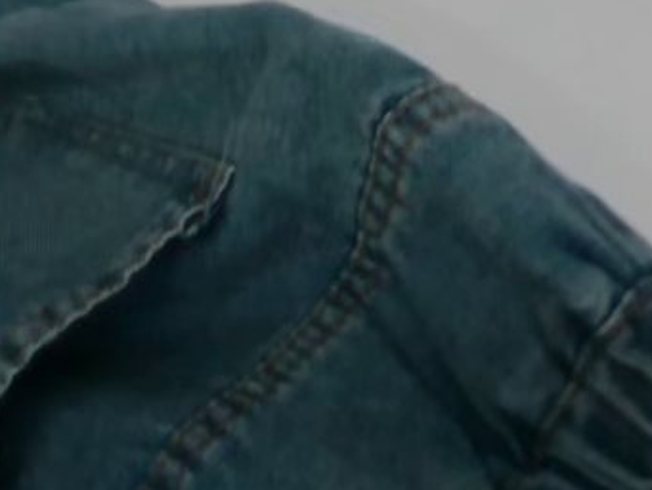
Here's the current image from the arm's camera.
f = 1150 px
The point at <64, 477> is at a depth of 0.255 meters.
As the crow flies, the point at <643, 198> to the point at <421, 259> is 0.079 meters.
In camera coordinates, the point at <421, 259> has a depth of 0.256 meters.
The point at <371, 20> and the point at <37, 85> sit about 0.104 meters from each other.
Relative to the camera, the point at <37, 85> sits at a depth of 0.315 meters.
The camera sees the point at <371, 20> at a depth of 0.356 meters.
Relative to the camera, the point at <146, 87> sits at a depth of 0.298 meters.
